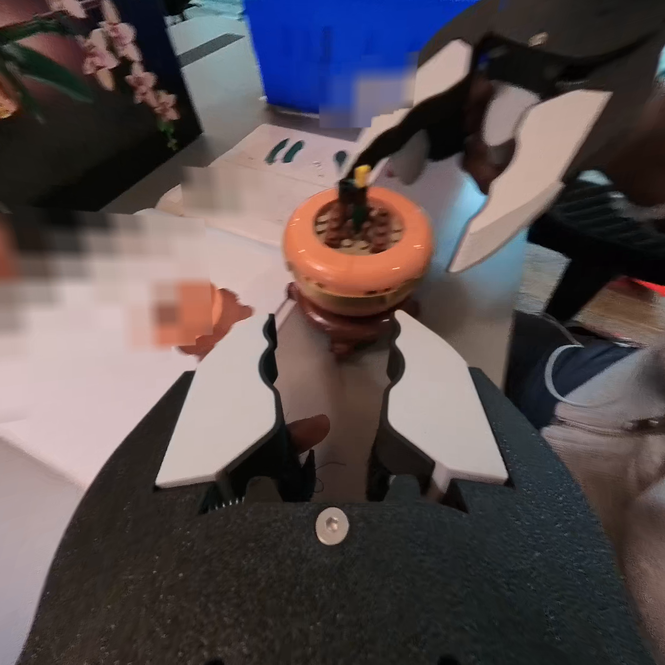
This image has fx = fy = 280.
How far is the round orange lego pot located at (356,251) from where the picture was taken in metres?
0.139
Tell me: the blue bin located at (341,46) or point (342,468), which is nearer the camera?
point (342,468)
Judging by depth only, is point (601,134) nearer to the viewer than point (462,575)?
no
Along the viewing direction, how far away is point (329,381) in metres?
0.177
Say whether point (620,471) is located less than 0.3 metres from the camera that shot this.
yes
Depth check: which is nearer the camera, point (641,442) or point (537,461)?
point (537,461)
What's the as-the-crow-flies distance from the round orange lego pot located at (356,251) to the blue bin located at (341,46) in metres?
0.307
Kindly provide the distance between point (342,468) and point (462,575). Measure in metres.
0.114
